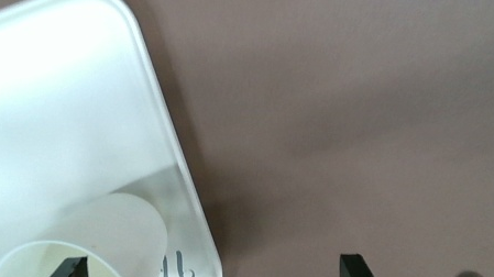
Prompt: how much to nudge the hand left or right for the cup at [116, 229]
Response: 55 mm to the left.

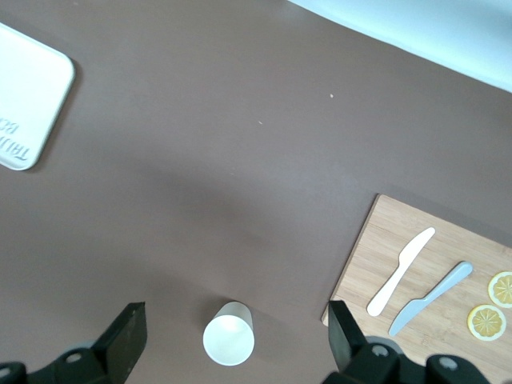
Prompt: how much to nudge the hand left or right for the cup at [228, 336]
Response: 33 mm to the left.

